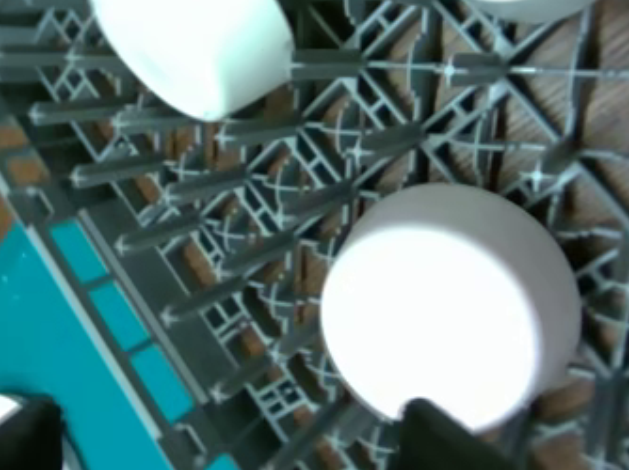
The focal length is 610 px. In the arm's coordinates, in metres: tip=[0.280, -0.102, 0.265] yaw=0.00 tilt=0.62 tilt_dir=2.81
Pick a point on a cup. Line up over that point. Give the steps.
Cup: at (449, 294)
Going straight down, the gripper lands at: (521, 173)
Gap right in the image ~ -0.011 m
Gap up in the image ~ -0.040 m
Image right, in the arm's axes = (cos(yaw), sin(yaw)) = (cos(0.00), sin(0.00)) = (1.000, 0.000)
Image up, in the arm's axes = (-sin(yaw), cos(yaw)) = (0.000, 1.000)
Move = gap right * image right + gap up * image up = -0.011 * (1.000, 0.000) + (-0.040) * (0.000, 1.000) = (-0.011, -0.040) m
Goal = tip + move = (0.280, -0.102) + (-0.011, -0.040) = (0.269, -0.142) m
Distance to move = sqrt((-0.011)**2 + (-0.040)**2) = 0.041 m
Lined up before the move (within 0.02 m)? 0.041 >= 0.02, so no
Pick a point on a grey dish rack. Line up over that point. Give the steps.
Grey dish rack: at (435, 94)
Going straight down, the gripper lands at: (521, 173)
Gap right in the image ~ -0.047 m
Gap up in the image ~ 0.037 m
Image right, in the arm's axes = (cos(yaw), sin(yaw)) = (cos(0.00), sin(0.00)) = (1.000, 0.000)
Image up, in the arm's axes = (-sin(yaw), cos(yaw)) = (0.000, 1.000)
Move = gap right * image right + gap up * image up = -0.047 * (1.000, 0.000) + 0.037 * (0.000, 1.000) = (-0.047, 0.037) m
Goal = tip + move = (0.280, -0.102) + (-0.047, 0.037) = (0.233, -0.065) m
Distance to move = sqrt((-0.047)**2 + 0.037**2) = 0.060 m
Lined up before the move (within 0.02 m)? 0.060 >= 0.02, so no
